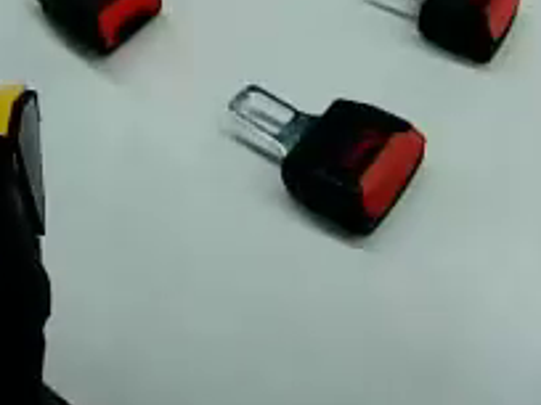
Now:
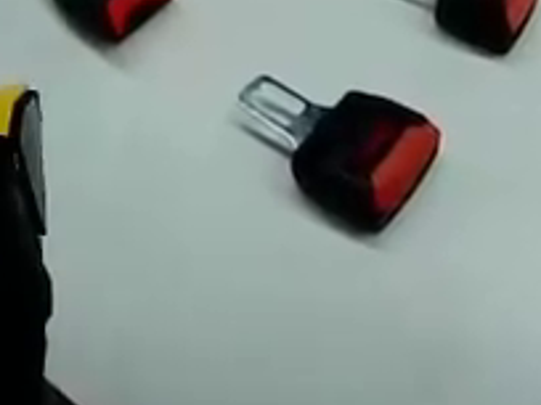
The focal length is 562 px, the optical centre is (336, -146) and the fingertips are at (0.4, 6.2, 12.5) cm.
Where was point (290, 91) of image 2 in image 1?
[278, 100]
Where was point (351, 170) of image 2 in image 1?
[340, 177]
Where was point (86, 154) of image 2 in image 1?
[77, 163]
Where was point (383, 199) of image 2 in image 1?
[371, 205]
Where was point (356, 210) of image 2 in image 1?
[346, 215]
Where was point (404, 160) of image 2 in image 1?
[390, 166]
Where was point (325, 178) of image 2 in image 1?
[315, 185]
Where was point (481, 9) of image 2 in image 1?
[463, 19]
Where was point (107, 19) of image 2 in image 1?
[97, 31]
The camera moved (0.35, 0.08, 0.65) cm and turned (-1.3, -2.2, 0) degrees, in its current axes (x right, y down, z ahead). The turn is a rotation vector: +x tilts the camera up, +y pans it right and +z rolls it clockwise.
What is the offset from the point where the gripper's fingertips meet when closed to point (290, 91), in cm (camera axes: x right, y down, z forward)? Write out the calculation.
Same point in image 1: (278, 100)
Lens distortion: too large to triangulate
Depth by eye ~ 26.0 cm
Right of the camera ~ -2.3 cm
Down from the camera ~ 11.8 cm
From the fingertips = (right, down, depth) - fingertips = (-2.3, 11.8, 26.0) - (0.4, 6.2, 12.5) = (-2.7, 5.6, 13.5) cm
Between the fingers? no
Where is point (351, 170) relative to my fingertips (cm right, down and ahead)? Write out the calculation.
Same point in image 1: (340, 177)
Lens distortion: too large to triangulate
Depth by eye ~ 19.6 cm
Right of the camera ~ 0.6 cm
Down from the camera ~ 12.5 cm
From the fingertips = (right, down, depth) - fingertips = (0.6, 12.5, 19.6) - (0.4, 6.2, 12.5) = (0.2, 6.3, 7.1) cm
Between the fingers? no
